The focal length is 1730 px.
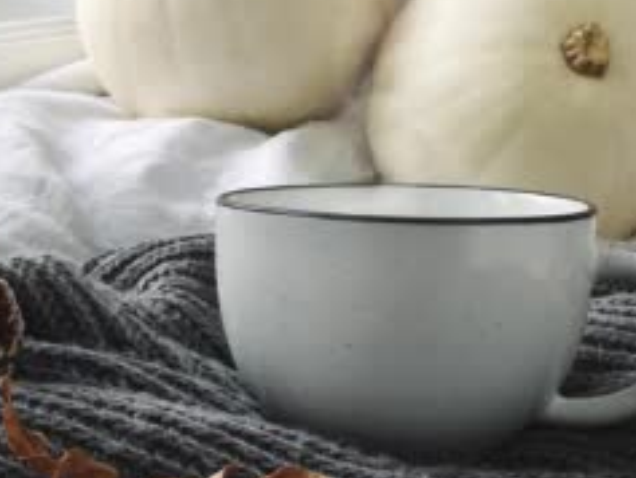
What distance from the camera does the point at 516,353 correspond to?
1.93 feet

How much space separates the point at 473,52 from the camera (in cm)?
93

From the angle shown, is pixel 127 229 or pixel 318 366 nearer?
pixel 318 366

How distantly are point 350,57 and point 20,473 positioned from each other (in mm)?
494

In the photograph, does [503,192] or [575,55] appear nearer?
[503,192]

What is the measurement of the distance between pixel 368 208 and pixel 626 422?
0.13 metres

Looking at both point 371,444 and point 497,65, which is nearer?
point 371,444

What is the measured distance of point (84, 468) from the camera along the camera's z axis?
0.54 m

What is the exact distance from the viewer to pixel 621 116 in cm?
92

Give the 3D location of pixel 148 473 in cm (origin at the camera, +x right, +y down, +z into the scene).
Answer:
(-5, 8, 56)

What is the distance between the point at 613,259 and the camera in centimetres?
64

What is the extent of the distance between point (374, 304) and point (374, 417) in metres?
0.05

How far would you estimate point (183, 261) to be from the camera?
75 cm

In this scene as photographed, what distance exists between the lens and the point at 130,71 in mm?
1002

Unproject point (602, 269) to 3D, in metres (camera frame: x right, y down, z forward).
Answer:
(0.10, 0.01, 0.63)

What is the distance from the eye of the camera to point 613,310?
2.35 feet

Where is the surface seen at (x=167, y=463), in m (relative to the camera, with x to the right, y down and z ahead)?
(-0.05, 0.07, 0.57)

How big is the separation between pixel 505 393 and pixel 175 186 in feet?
1.20

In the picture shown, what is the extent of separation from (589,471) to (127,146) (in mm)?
407

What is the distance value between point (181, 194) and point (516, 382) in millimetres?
363

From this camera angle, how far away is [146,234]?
0.90 metres
